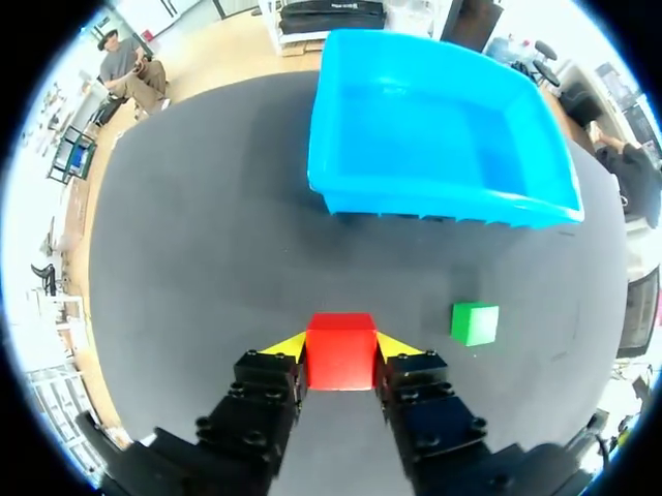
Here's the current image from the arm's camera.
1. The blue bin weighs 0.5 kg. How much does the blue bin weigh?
The blue bin weighs 0.5 kg.
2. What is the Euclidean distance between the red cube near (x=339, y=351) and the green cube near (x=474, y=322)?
0.11 meters.
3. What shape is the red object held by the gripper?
It looks like a cube.
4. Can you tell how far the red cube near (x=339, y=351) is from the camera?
0.09 meters.
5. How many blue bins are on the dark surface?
Just one
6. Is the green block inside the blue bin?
No, it isn't
